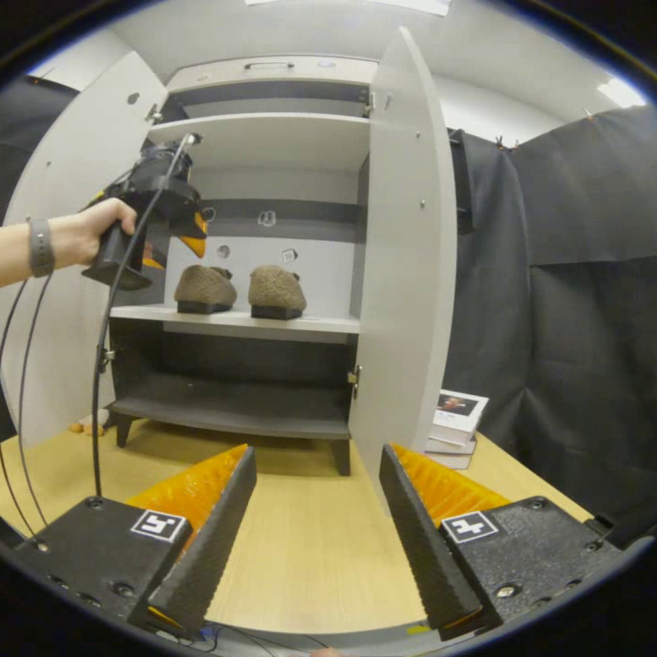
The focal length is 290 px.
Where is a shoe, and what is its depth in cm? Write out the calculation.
Location: (276, 293)
Opposite edges: (249, 292), (302, 292)
Apparent size = 302 - 249 = 53 px
True size: about 7.9 cm
Depth = focal length * true size / apparent size = 290 * 7.9 / 53 = 43.2 cm
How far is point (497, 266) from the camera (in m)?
0.947
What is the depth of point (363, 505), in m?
0.386
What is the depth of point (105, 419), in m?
0.512
